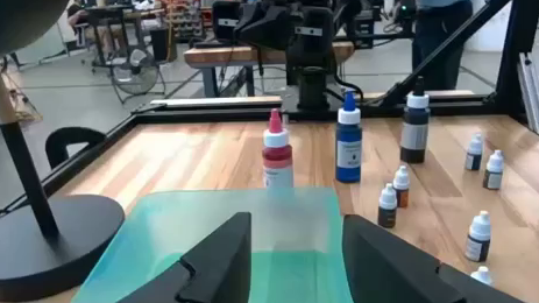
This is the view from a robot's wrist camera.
Whether the white cap located at (480,232) is to the gripper's right.
(A) Yes
(B) No
A

Fingertips to the bottle located at (278,148): how far?
(A) 595 millimeters
(B) 2226 millimeters
(C) 1151 millimeters
(D) 307 millimeters
D

How far ahead of the fingertips is the white cap located at (480,232), measured along the gripper's pointing direction?
(A) 92 millimeters
(B) 200 millimeters
(C) 437 millimeters
B

